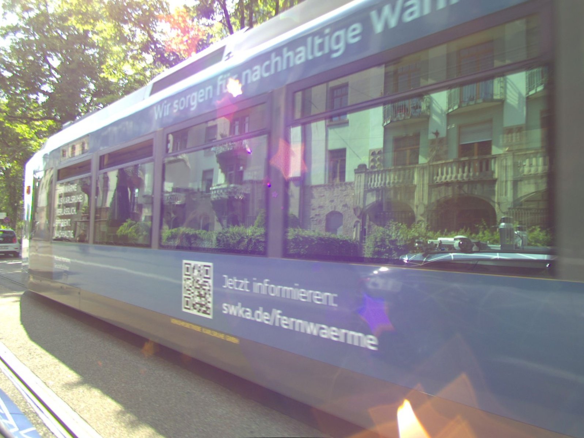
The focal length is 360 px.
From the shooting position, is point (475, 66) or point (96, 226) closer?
point (475, 66)

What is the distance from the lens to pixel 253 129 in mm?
2941

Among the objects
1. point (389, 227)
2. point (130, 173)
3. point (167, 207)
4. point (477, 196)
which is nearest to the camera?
point (389, 227)

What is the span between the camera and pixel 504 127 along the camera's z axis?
3923mm

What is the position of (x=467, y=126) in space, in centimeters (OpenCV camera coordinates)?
(193, -99, 403)

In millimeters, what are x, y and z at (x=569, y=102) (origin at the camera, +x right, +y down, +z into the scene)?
(2559, -1049, 3393)

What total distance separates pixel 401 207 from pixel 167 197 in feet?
7.94

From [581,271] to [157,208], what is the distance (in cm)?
370

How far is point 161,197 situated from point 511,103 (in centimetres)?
365

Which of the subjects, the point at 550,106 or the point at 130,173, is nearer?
the point at 550,106

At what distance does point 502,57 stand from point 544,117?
2.40 meters

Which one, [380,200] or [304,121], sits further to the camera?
[304,121]

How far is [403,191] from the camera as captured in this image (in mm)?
2417

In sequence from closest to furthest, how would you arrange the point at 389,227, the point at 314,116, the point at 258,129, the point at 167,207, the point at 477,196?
the point at 389,227
the point at 314,116
the point at 258,129
the point at 477,196
the point at 167,207

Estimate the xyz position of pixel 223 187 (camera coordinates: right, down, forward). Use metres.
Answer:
(-1.20, -0.53, 6.32)

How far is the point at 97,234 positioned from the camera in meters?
4.81

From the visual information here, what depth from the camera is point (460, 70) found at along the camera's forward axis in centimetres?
191

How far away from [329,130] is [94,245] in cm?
387

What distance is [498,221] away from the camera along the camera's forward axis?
3892 mm

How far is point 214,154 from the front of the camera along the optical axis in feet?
21.9

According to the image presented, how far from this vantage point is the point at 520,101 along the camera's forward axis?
142 inches

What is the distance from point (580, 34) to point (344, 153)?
3707mm

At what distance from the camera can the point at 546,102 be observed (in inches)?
139
